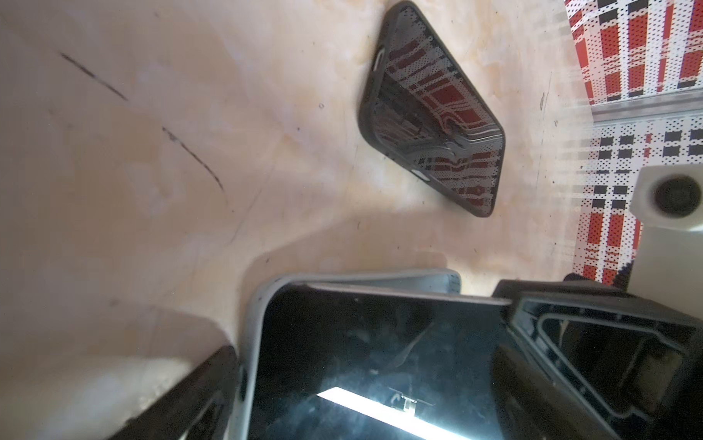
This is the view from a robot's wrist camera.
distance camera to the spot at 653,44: 16.4 inches
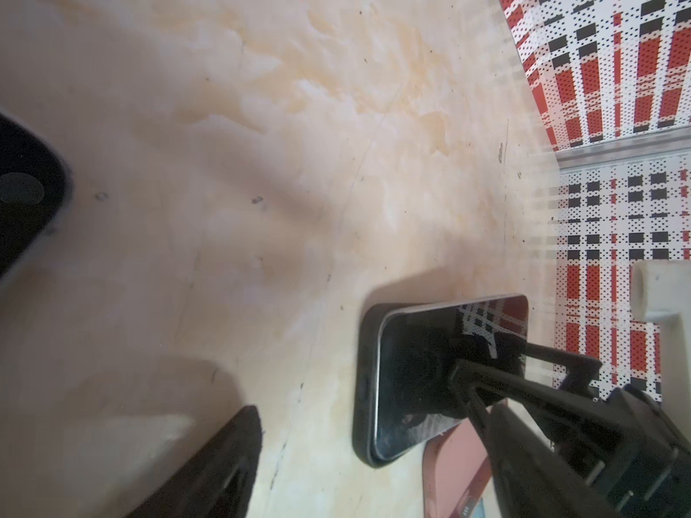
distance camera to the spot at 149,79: 3.4 inches
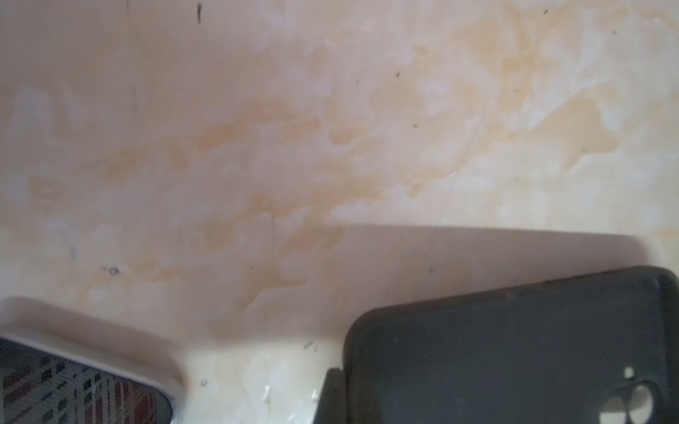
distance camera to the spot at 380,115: 4.9 inches
